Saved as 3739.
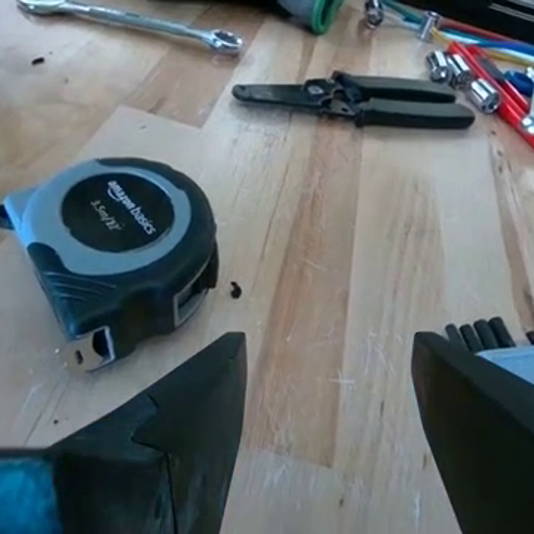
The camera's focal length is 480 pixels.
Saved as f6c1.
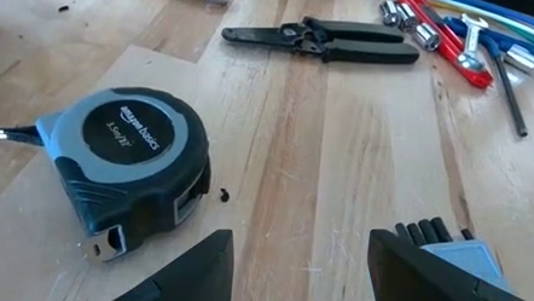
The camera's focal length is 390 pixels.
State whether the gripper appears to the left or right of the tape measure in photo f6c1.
right
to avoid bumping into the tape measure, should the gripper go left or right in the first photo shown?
right
